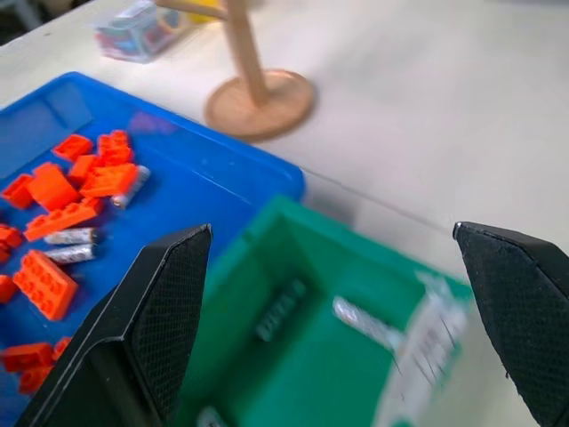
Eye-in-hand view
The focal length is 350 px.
The point at [153, 369] from the green bin seen at [293, 374], distance? Answer in a sentence.
=> The direct distance between the point at [153, 369] and the green bin seen at [293, 374] works out to 168 mm.
Estimate the distance that separates the batteries seen at [72, 235] and the point at [560, 307]. Answer in a sentence.
=> distance from the batteries seen at [72, 235] to the point at [560, 307] is roughly 336 mm
What is the direct line distance between the point at [367, 223] and the point at [276, 88]? Answer in a sentence.
=> The Euclidean distance from the point at [367, 223] to the point at [276, 88] measures 226 mm.
Which has the larger depth value, the batteries seen at [72, 235] or the point at [234, 414]? Answer in a sentence.
=> Measured from the camera, the farther of the batteries seen at [72, 235] and the point at [234, 414] is the batteries seen at [72, 235].
